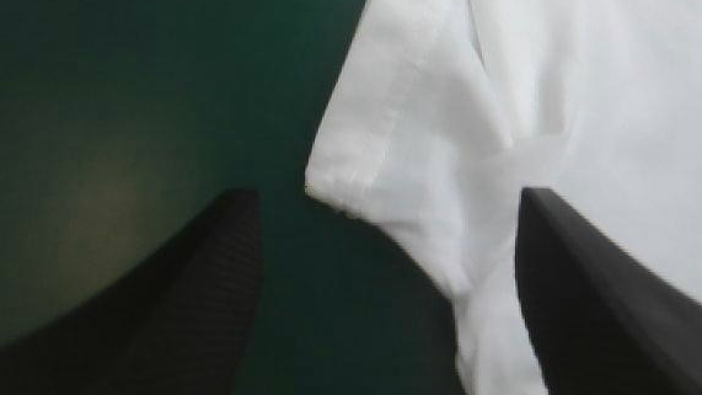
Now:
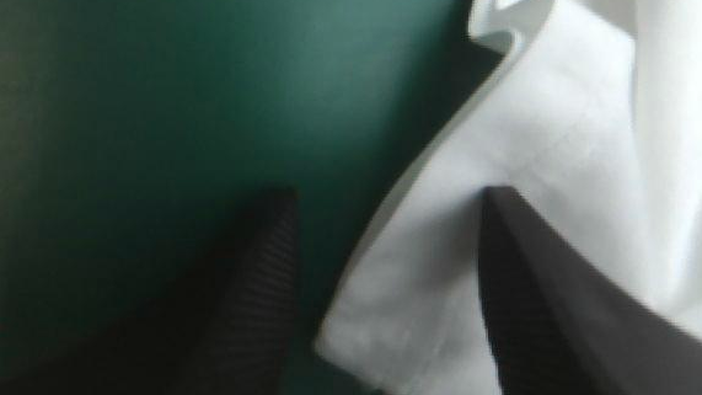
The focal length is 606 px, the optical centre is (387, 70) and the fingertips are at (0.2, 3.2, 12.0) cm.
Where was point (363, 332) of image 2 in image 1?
[328, 175]
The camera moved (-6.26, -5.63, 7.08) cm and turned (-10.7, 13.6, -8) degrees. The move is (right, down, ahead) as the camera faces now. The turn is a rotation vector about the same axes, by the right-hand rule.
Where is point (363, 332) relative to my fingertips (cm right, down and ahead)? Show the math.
In image 1: (328, 175)
Lens distortion: small
With the camera's turn undone = (328, 175) rotated by (10.7, -13.6, 8) degrees = (171, 43)
Parallax in y = 43 - 332 = -289 px
Pixels from centre = 43 - 70 = -27 px
Depth = (focal length * move down - pixels from centre * move ahead) / parallax = (606 * (-5.63) - (-27) * 7.08) / (-289) = (-3411.78 - (-191.16)) / (-289) = -3220.62 / (-289) = 11.1 cm
Right of the camera = (x - centre x) * depth / focal length = (363 - 387) * 11.1 / 606 = -0.4 cm
Down from the camera = (y - centre y) * depth / focal length = (332 - 70) * 11.1 / 606 = 4.8 cm
Offset = (right, down, depth) - fingertips = (-0.4, 4.8, 11.1) - (0.2, 3.2, 12.0) = (-0.6, 1.6, -0.9) cm
Between the fingers? maybe
